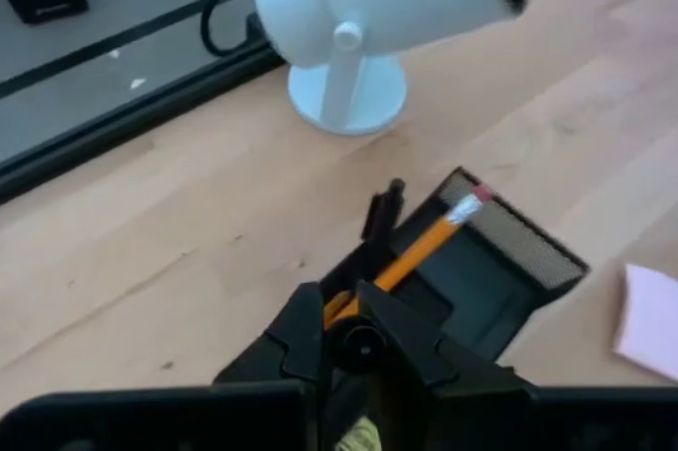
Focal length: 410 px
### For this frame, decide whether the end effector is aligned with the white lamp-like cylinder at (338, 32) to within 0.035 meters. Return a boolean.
False

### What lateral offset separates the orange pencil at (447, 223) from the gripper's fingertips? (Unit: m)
Right by 0.05 meters.

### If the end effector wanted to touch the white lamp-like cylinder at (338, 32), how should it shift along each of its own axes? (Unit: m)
Right by 0.01 meters, then up by 0.08 meters, then forward by 0.17 meters.

